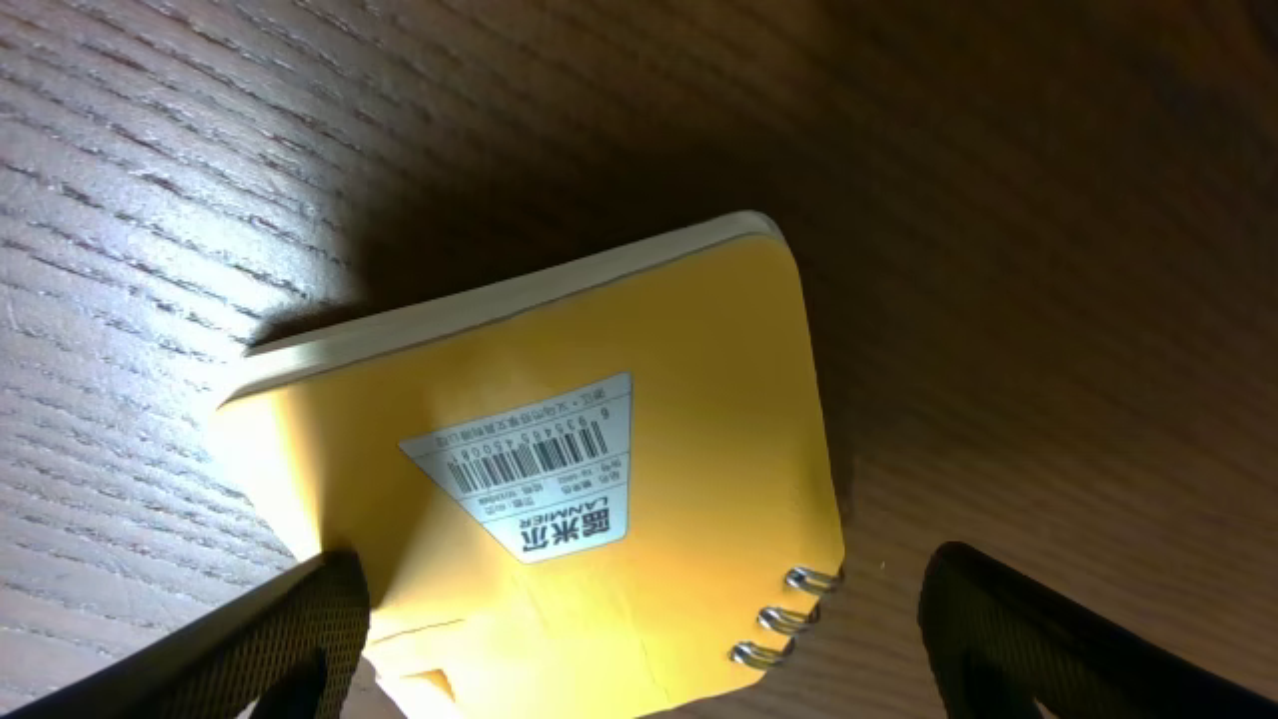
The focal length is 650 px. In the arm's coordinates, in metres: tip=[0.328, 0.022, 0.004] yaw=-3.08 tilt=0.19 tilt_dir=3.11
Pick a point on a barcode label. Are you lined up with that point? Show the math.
Barcode label: at (516, 462)
Spot straight below the gripper: (627, 578)
Gap right in the picture ≈ -0.015 m
Gap up in the picture ≈ 0.023 m
Picture right, in the arm's axes = (cos(yaw), sin(yaw)) = (cos(-3.08), sin(-3.08)) = (-0.998, -0.062)
Picture up, in the arm's axes = (-sin(yaw), cos(yaw)) = (0.062, -0.998)
Move = gap right · picture right + gap up · picture up = -0.015 · (-0.998, -0.062) + 0.023 · (0.062, -0.998) = (0.016, -0.022) m
New position = tip + move = (0.328, 0.022) + (0.016, -0.022) = (0.344, 0.000) m
Length of the move = √(0.016² + (-0.022)²) = 0.027 m
Lined up (within 0.02 m)? 0.027 ≥ 0.02, so no
